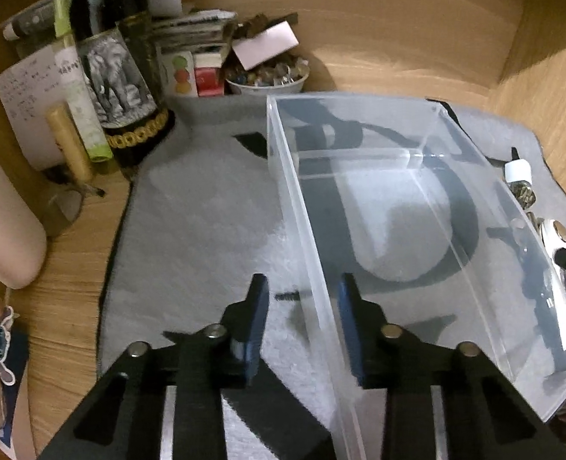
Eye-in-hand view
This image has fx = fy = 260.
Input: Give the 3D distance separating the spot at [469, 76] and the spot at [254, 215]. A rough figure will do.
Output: 0.48 metres.
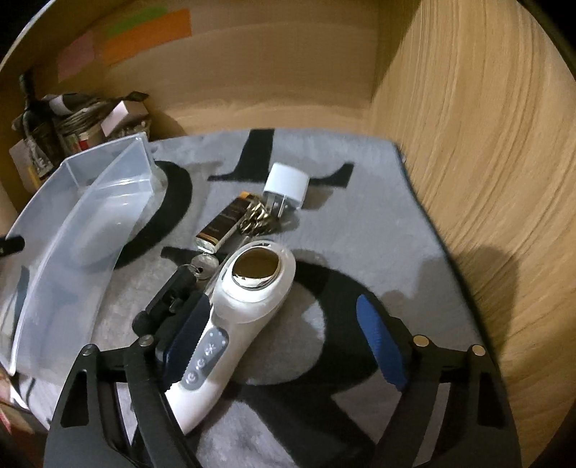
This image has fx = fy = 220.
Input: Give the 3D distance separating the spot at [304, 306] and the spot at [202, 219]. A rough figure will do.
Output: 0.13 metres.
